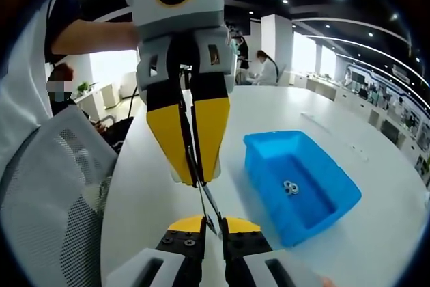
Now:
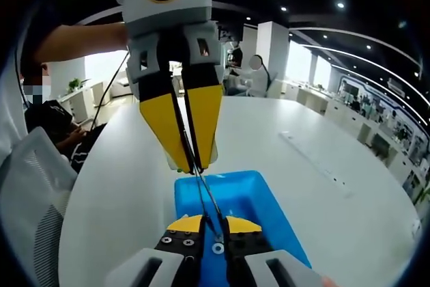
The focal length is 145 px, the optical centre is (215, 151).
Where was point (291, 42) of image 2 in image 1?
[295, 33]
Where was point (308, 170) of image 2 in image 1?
[331, 139]
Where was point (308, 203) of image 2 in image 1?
[337, 161]
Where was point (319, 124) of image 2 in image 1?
[332, 108]
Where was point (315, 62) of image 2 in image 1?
[320, 52]
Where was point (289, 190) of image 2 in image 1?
hidden
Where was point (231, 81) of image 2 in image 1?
[241, 75]
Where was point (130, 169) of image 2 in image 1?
hidden
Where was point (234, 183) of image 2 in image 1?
[285, 140]
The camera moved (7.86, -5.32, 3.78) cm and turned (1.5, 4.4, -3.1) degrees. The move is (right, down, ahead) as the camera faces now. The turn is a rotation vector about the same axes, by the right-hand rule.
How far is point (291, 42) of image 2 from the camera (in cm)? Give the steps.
Match in image 1: (295, 33)
Lens distortion: too large to triangulate
Depth ≈ 308.9 cm
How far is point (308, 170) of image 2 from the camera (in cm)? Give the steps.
Match in image 1: (331, 139)
Lens distortion: too large to triangulate
Depth ≈ 29.5 cm
